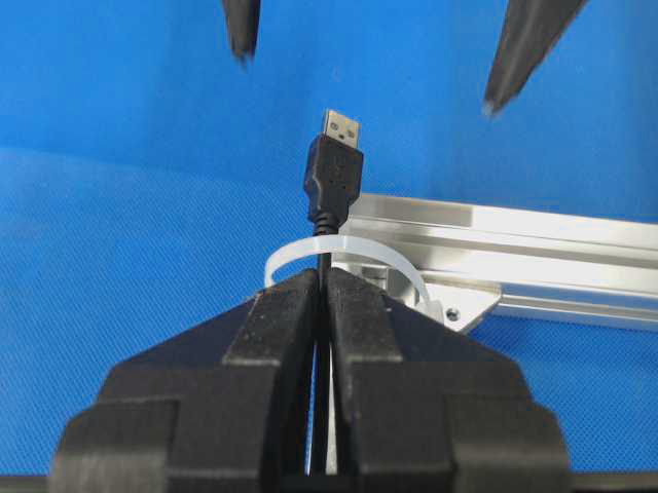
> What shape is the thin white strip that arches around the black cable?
A curved arc
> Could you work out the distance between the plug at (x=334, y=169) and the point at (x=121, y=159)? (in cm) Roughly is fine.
The 3D distance between the plug at (x=334, y=169) and the point at (x=121, y=159) comes to 13 cm.
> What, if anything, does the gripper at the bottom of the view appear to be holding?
It appears to be holding a black USB cable between its dark fingers.
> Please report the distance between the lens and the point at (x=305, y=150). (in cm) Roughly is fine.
From the lens, the point at (x=305, y=150) is about 26 cm away.
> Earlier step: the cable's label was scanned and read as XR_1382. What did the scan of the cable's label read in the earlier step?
XR_1382
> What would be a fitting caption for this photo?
A black USB cable stands upright near a white curved strip and a silver metal rail on a blue surface.
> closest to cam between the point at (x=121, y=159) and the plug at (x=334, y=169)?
Weighing the point at (x=121, y=159) against the plug at (x=334, y=169) for camera distance, the nearer is the plug at (x=334, y=169).
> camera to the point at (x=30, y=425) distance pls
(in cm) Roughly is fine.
The point at (x=30, y=425) sits 21 cm from the camera.
